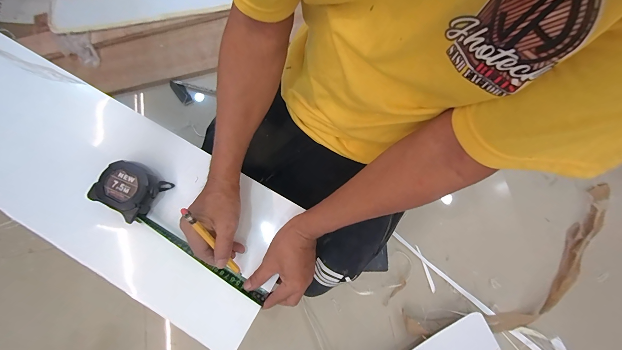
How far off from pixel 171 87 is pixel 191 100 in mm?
67

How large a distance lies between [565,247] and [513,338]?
0.907 feet

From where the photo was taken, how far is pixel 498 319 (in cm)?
65.4

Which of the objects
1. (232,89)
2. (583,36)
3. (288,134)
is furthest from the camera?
(288,134)

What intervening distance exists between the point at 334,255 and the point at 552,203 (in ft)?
2.178

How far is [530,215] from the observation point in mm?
733

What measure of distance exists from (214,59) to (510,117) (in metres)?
0.820

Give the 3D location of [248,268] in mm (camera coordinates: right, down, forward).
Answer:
(-98, 147, 419)

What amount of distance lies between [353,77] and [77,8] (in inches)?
38.47

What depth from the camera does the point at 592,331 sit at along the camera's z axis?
2.124ft

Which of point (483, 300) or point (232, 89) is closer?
point (232, 89)

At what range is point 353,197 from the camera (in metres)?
0.338

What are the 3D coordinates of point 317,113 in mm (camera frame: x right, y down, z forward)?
(11, -96, 417)

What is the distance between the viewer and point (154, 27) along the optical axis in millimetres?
819

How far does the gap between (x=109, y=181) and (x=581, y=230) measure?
108.0 cm

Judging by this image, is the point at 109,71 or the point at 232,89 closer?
the point at 232,89

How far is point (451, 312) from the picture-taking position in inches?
25.47

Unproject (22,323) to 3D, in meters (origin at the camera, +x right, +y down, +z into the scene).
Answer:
(-0.713, 0.365, 0.653)

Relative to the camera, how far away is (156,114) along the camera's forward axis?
29.92 inches

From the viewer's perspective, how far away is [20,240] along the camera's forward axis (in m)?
0.691

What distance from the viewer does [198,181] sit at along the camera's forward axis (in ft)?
1.482

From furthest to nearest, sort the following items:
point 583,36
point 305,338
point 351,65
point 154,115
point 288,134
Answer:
point 154,115, point 305,338, point 288,134, point 351,65, point 583,36
